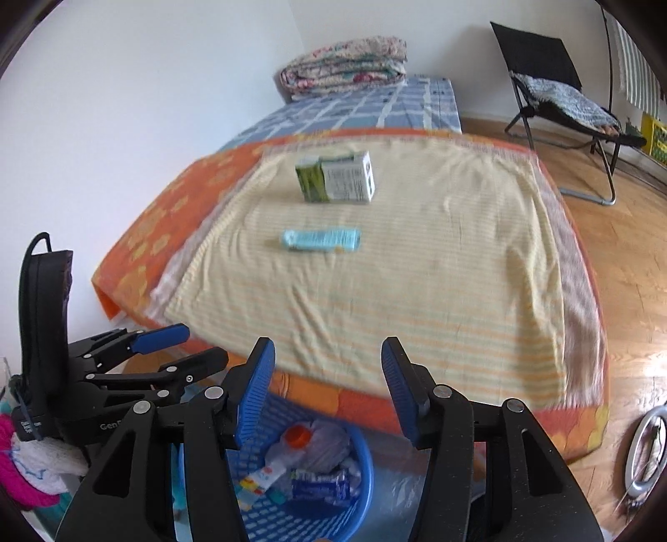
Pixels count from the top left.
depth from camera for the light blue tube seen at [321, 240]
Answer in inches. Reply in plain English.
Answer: 12.9 inches.
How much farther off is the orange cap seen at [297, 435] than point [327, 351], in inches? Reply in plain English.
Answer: Approximately 6.7 inches.
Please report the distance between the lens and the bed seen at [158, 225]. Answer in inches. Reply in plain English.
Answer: The depth is 23.0 inches.
